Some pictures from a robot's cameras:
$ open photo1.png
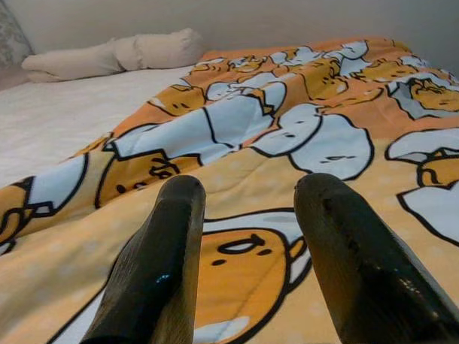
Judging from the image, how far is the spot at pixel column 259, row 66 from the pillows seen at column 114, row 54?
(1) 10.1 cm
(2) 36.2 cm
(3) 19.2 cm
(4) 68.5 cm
4
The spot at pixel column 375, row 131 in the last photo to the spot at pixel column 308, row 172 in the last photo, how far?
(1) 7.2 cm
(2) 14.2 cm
2
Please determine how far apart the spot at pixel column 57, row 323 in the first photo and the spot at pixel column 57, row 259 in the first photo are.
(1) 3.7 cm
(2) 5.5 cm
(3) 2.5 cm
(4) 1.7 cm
2
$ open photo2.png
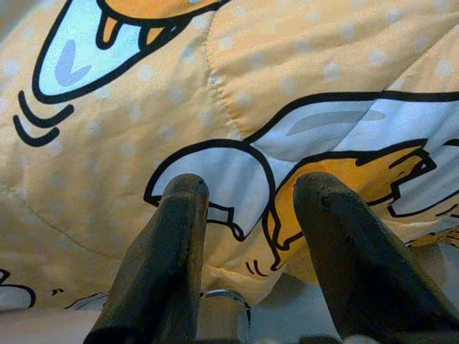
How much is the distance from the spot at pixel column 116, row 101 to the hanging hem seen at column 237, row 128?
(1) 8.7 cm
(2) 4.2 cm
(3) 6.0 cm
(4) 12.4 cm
1
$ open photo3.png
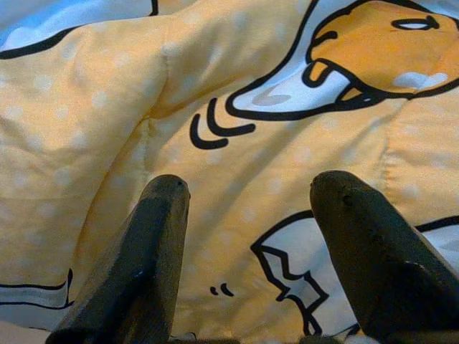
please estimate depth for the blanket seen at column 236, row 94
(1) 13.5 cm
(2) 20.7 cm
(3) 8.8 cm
2
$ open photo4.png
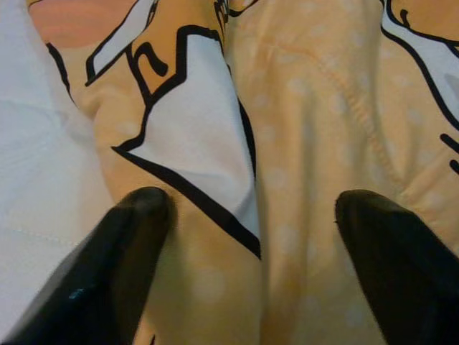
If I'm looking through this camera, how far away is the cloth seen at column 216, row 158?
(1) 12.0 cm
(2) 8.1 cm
1
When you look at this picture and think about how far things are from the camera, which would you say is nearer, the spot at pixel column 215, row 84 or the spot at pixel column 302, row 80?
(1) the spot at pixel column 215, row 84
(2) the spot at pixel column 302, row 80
1
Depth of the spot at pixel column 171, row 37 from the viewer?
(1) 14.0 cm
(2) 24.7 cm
1
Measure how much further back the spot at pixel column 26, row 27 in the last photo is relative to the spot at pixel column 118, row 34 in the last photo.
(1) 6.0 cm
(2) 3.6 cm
1
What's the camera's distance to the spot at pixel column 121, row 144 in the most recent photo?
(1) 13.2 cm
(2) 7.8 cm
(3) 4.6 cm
1
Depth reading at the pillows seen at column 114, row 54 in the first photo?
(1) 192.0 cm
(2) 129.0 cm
2
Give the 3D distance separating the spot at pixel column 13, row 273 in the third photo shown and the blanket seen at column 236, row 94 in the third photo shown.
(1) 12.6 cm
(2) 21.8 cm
2
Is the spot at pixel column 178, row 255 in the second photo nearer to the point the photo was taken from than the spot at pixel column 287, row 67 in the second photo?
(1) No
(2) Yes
2
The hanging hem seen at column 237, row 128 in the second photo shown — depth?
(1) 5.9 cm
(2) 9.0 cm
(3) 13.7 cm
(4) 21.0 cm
4
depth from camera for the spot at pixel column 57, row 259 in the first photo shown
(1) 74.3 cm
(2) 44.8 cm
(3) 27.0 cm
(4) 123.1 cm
3
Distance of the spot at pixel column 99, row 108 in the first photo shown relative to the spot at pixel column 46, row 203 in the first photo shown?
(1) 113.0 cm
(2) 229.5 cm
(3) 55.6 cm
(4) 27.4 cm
3
